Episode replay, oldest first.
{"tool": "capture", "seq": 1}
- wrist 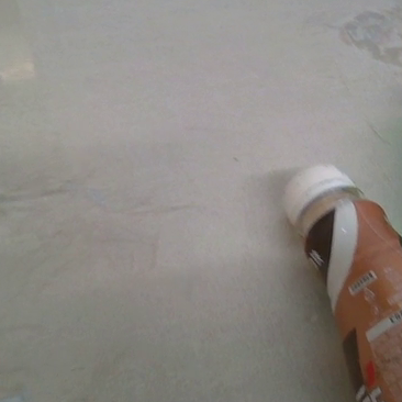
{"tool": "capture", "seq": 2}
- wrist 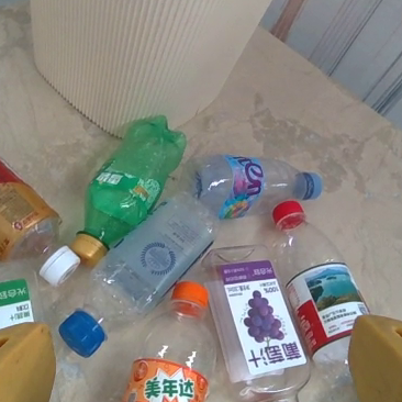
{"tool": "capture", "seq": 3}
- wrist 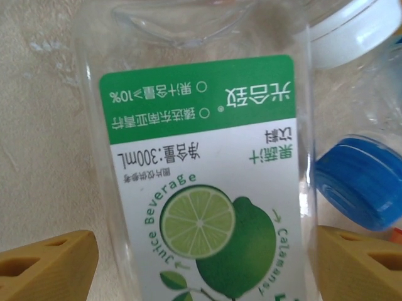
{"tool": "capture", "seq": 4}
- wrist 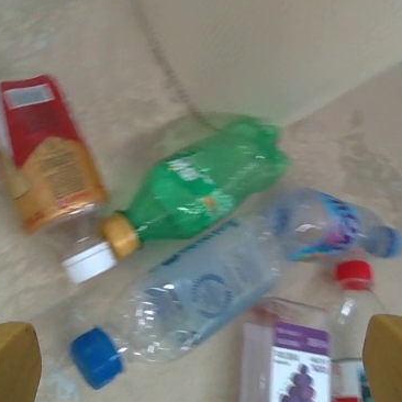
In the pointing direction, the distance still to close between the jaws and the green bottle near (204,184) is 0.20 m.
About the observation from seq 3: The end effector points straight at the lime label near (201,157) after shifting 0.00 m right and 0.04 m up.
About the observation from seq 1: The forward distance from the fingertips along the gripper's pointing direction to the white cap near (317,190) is 0.10 m.
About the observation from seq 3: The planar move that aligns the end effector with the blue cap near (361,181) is 0.05 m right and 0.03 m up.
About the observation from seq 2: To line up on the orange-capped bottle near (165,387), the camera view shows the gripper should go down.
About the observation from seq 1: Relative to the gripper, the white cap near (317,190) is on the right.
